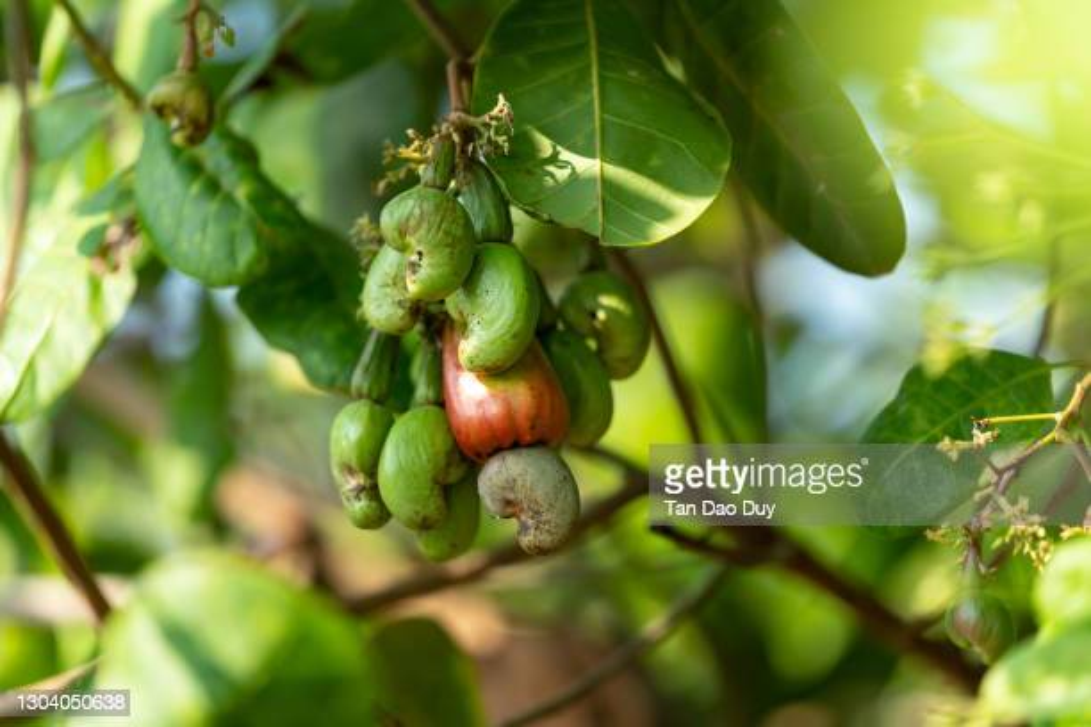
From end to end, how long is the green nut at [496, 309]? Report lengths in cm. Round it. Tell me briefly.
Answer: 4cm end to end.
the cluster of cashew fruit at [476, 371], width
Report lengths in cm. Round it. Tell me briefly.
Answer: Something like 8cm.
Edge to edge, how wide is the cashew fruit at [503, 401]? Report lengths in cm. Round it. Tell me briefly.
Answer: I'd say 4cm.
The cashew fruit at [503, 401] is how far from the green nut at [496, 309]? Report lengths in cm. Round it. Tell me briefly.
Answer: Around 3cm.
